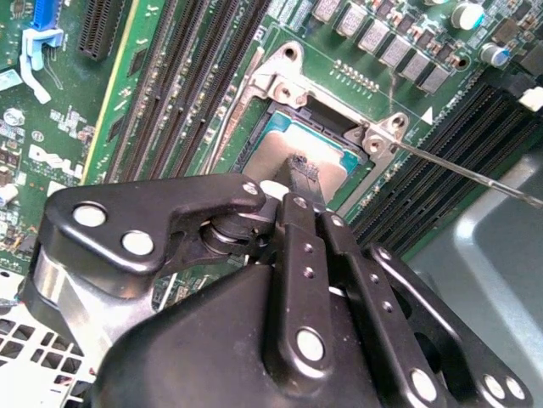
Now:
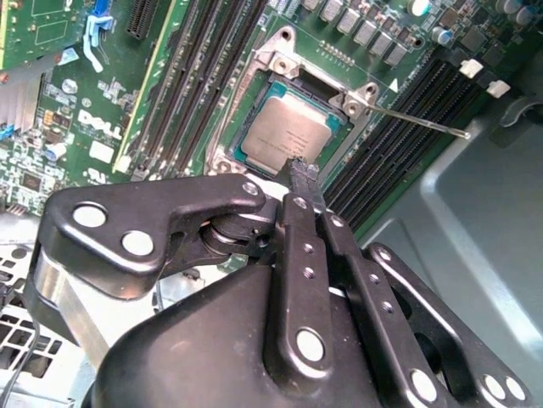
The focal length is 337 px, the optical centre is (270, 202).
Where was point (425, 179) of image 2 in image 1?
[460, 226]
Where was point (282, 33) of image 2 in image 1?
[286, 51]
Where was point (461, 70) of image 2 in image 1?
[523, 100]
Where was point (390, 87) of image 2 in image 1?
[423, 118]
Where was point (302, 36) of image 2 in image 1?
[311, 54]
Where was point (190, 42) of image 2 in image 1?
[165, 63]
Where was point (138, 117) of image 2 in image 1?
[98, 160]
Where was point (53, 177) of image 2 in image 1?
[5, 222]
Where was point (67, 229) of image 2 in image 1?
on the gripper
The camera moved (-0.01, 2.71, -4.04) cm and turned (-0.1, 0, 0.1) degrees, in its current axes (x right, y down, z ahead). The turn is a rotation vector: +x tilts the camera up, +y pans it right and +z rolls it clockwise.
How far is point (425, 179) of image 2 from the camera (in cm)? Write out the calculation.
Match in image 1: (460, 226)
Lens distortion: small
Without the rotation = (460, 226) rotated by (0.1, 0, -0.1) degrees = (460, 225)
Disparity in y = 225 - 179 = 46 px
Pixels from centre = 225 - 202 = 23 px
Depth = (focal length × move down - pixels from centre × move ahead) / disparity = (337 × 2.71 - 23 × (-4.04)) / 46 = (913.27 - (-92.92)) / 46 = 1006.19 / 46 = 21.9 cm
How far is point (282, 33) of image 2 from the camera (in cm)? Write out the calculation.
Match in image 1: (286, 51)
Lens distortion: small
Without the rotation = (286, 51) rotated by (0.1, 0, -0.1) degrees = (286, 50)
Disparity in y = 50 - 33 = 17 px
Pixels from centre = 50 - 202 = -152 px
Depth = (focal length × move down - pixels from centre × move ahead) / disparity = (337 × 2.71 - (-152) × (-4.04)) / 17 = (913.27 - 614.08) / 17 = 299.19 / 17 = 17.6 cm
